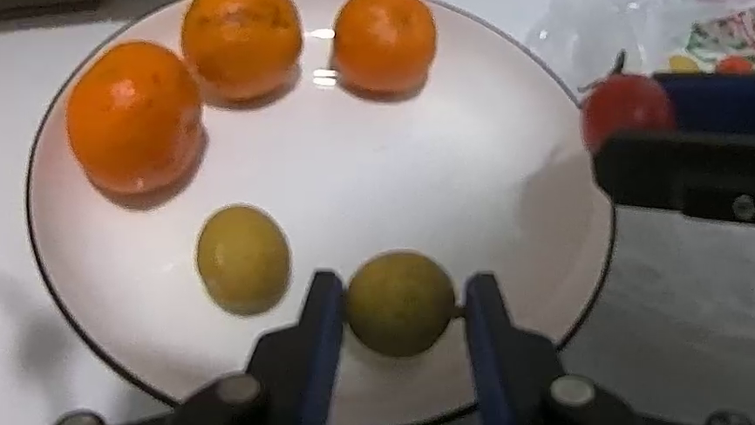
- depth from camera for the red tomato
[m]
- Approximately 0.122 metres
- depth from camera for the yellow-green fruit
[m]
- Approximately 0.111 metres
- depth from camera for the white plate
[m]
- Approximately 0.192 metres
